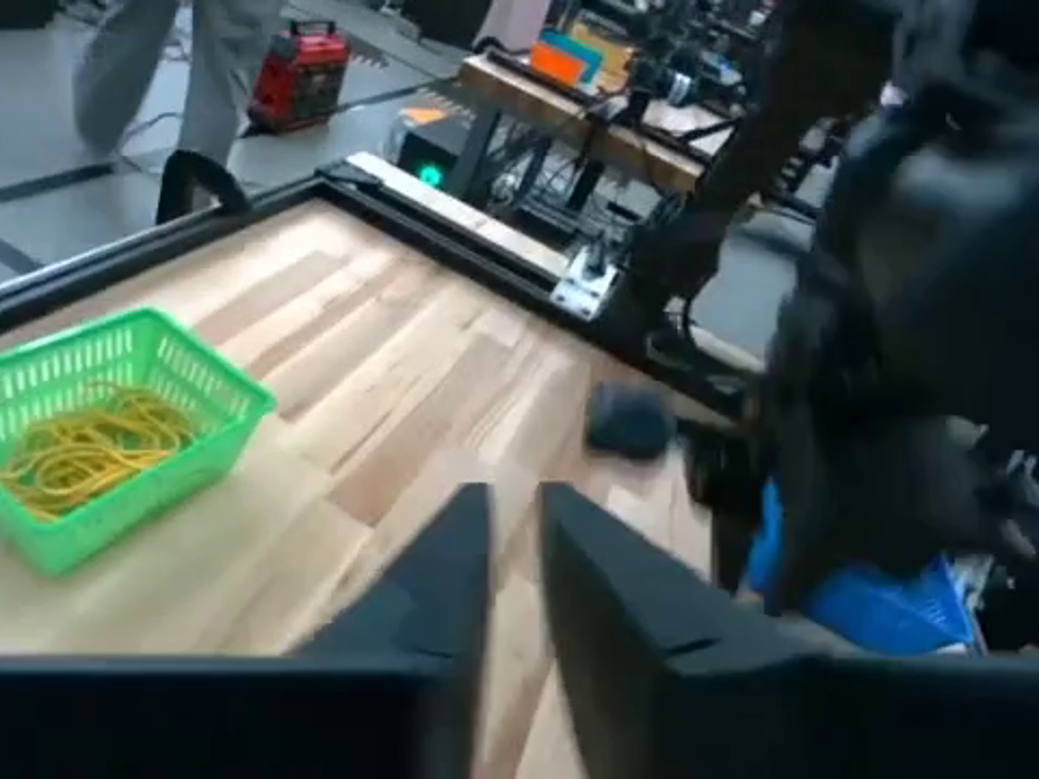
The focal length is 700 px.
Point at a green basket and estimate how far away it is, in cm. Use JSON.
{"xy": [163, 496], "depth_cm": 38.6}
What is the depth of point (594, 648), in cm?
7.8
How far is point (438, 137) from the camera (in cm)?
238.4
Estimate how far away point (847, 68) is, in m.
0.435
